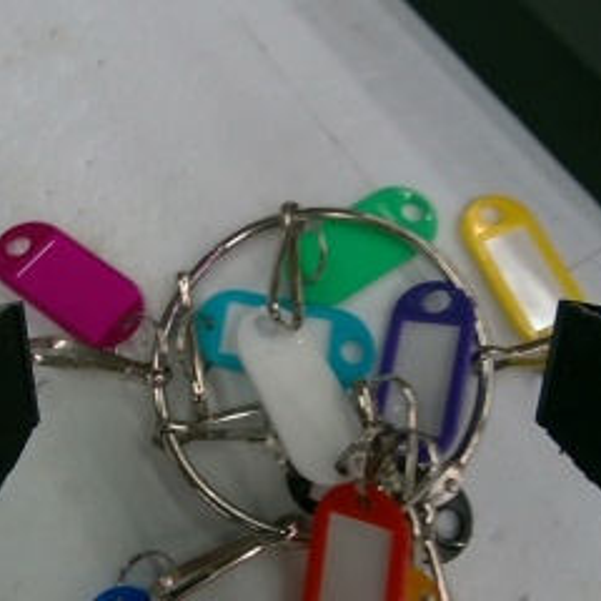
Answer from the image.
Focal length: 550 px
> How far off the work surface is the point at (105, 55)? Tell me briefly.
It's 0.0 in up.
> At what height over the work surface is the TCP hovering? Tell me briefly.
The drop is 1.4 in.
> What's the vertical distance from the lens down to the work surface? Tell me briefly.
It's 5.7 in up.
